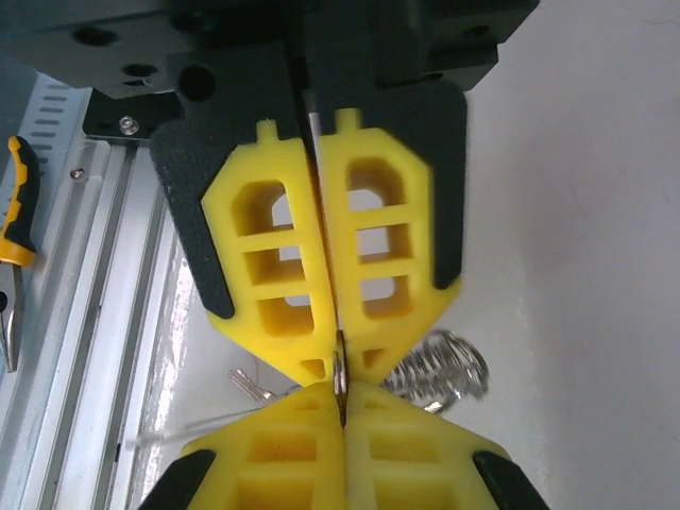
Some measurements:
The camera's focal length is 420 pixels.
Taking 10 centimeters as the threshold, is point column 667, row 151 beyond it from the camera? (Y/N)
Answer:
Y
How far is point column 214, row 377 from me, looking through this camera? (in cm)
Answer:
around 26.4 centimeters
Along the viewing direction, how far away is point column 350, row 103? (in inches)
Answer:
around 2.8 inches
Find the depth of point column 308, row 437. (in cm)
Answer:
around 7.0 centimeters
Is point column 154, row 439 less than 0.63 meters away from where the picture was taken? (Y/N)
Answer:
Y
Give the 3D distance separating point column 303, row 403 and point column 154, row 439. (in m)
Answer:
around 0.217 meters
